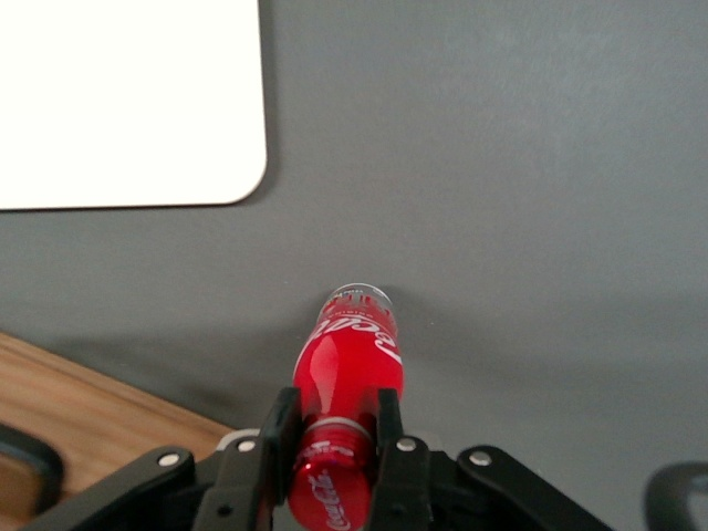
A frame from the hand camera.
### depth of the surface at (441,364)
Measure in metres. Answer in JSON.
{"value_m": 0.343}

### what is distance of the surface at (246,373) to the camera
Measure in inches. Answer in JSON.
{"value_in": 13.7}

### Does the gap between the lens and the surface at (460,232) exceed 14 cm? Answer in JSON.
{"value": true}

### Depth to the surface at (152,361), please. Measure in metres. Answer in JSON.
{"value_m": 0.349}

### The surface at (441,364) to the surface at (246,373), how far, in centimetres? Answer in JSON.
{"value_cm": 15.9}

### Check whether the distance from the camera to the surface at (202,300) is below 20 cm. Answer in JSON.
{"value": false}

